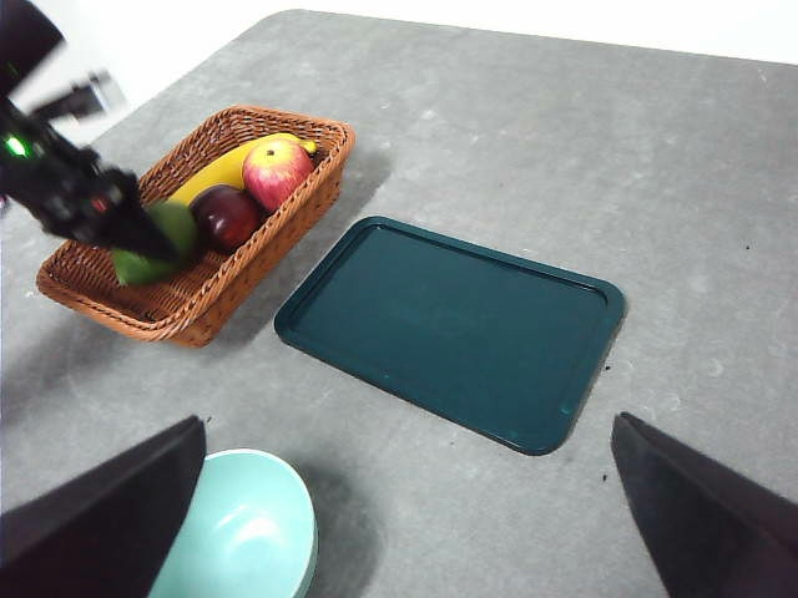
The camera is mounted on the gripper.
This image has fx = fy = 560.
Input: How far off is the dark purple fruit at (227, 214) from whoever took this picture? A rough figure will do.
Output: 52 centimeters
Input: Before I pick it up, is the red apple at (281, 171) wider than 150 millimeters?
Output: No
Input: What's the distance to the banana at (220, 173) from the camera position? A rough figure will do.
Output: 58 centimeters
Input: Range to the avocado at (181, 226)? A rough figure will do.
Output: 51 centimeters
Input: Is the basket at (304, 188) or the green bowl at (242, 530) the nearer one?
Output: The green bowl
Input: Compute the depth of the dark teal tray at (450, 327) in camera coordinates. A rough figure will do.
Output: 47 centimeters
